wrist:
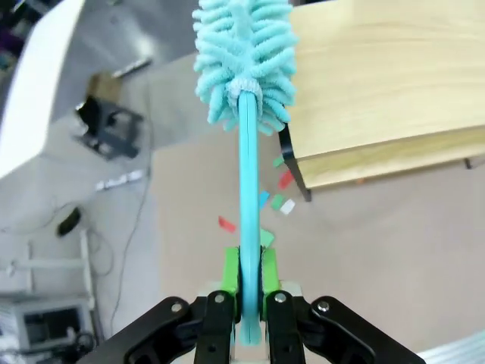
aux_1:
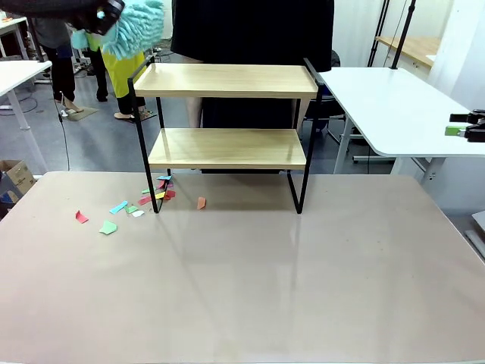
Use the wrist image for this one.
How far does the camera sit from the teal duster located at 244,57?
14.0 centimeters
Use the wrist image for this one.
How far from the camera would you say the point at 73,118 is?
140.6 centimeters
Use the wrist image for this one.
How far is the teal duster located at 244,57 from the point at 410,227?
53.8 centimeters
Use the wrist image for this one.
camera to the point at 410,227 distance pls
51.4 centimeters
